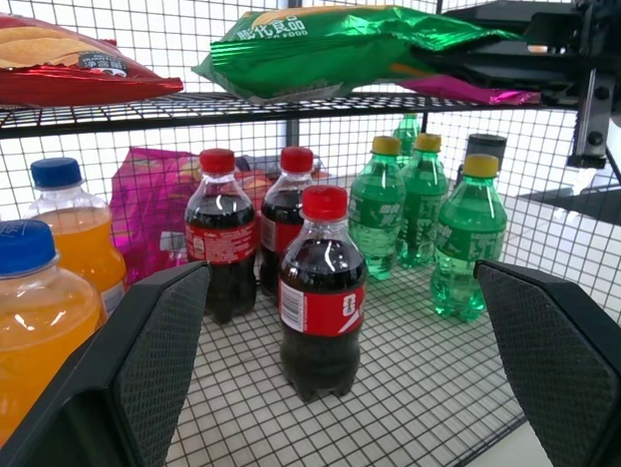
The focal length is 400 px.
Report the depth value at the point at [121, 273].
A: 0.059 m
B: 0.181 m
C: 0.316 m
D: 0.103 m
C: 0.316 m
Give me the range from the camera to the point at [390, 368].
A: 0.663 m
B: 0.322 m
B: 0.322 m
closer one? the point at [444, 434] / the point at [134, 227]
A: the point at [444, 434]
B: the point at [134, 227]
A: the point at [444, 434]
Give me the range from the camera to the point at [353, 412].
A: 0.946 m
B: 0.152 m
C: 0.515 m
D: 0.280 m
D: 0.280 m
Relative to the camera, is the point at [282, 387] nearer than the point at [531, 342]?
A: No
B: Yes
A: No
Please determine how far apart the point at [444, 434] and the point at [353, 412] are.
A: 0.064 m
B: 0.038 m
A: 0.064 m
